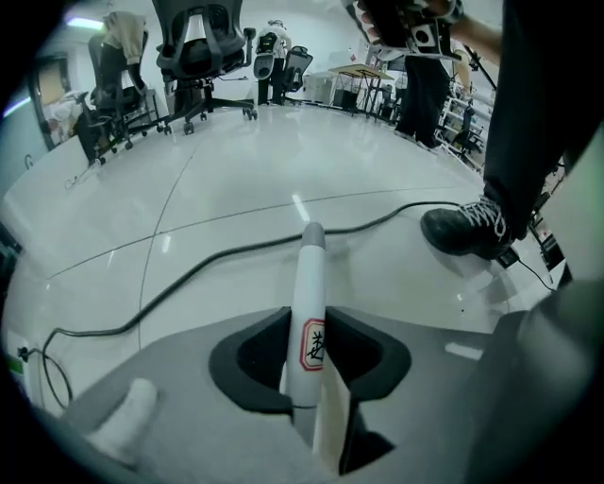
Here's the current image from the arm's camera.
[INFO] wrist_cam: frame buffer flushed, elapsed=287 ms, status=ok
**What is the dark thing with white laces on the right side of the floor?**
A black shoe.

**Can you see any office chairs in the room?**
Yes, near the back.

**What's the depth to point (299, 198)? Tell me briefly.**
In this image, the depth of point (299, 198) is roughly 21.5 cm.

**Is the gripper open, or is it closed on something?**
The gripper is closed on a white, pen-like object with a grey tip.

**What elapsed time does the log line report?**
287 ms

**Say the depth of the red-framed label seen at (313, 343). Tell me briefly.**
The red-framed label seen at (313, 343) lies at roughly 8.0 cm from the camera.

